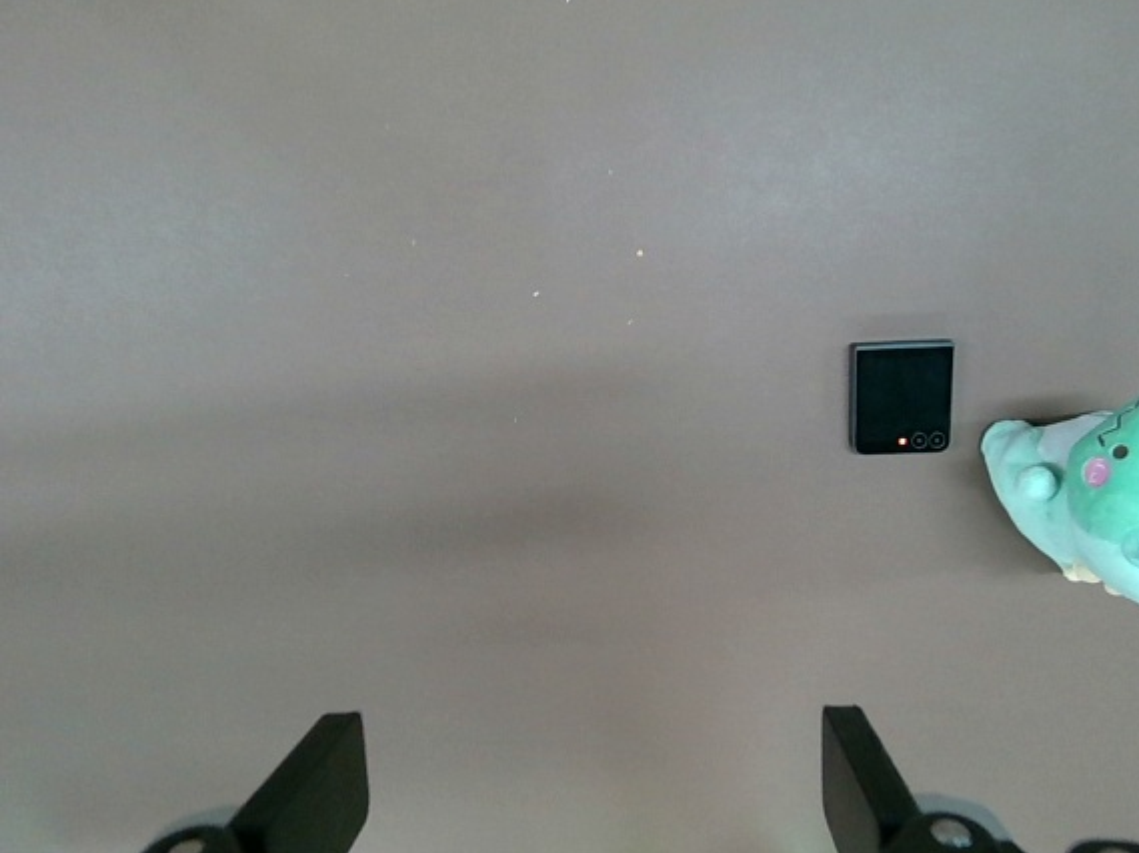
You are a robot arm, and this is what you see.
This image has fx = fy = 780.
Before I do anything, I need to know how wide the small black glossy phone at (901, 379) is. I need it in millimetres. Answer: 74
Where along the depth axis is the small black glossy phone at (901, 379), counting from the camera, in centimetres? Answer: 56.5
